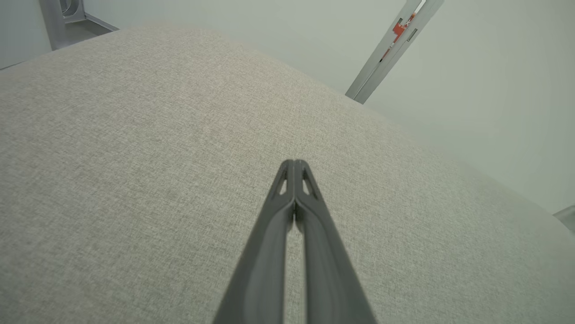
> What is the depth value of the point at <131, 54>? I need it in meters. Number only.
0.252
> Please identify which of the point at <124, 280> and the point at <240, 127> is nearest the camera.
point at <124, 280>
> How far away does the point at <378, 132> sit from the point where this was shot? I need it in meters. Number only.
0.353
